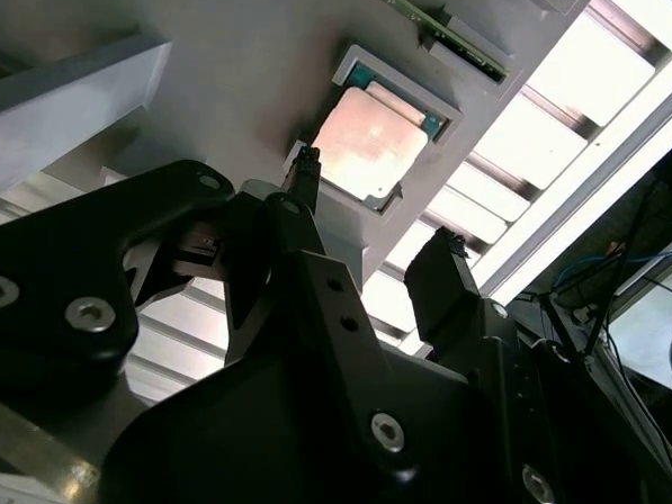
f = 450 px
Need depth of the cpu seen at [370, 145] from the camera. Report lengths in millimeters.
Around 198 mm
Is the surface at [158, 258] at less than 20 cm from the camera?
Yes
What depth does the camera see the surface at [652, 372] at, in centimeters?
Around 130.1 cm
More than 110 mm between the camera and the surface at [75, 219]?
No
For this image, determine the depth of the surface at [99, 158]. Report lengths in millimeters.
Around 226 mm
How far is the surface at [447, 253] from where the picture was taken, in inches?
Around 5.6 in
